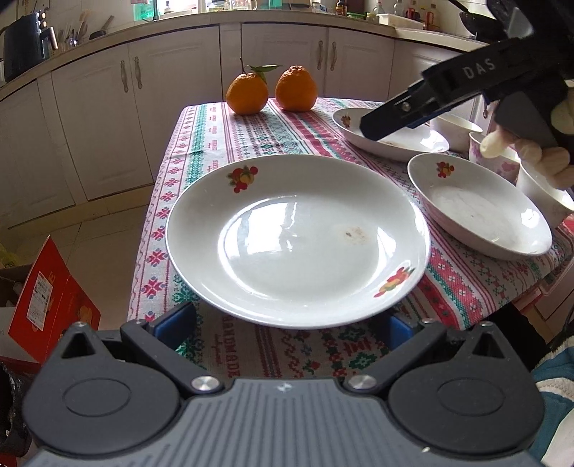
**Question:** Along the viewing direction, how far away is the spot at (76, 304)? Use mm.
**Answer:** 598 millimeters

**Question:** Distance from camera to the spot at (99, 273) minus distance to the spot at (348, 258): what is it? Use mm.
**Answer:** 700 millimeters

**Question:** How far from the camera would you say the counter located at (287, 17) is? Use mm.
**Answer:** 793 millimeters

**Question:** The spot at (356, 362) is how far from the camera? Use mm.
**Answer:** 131 millimeters

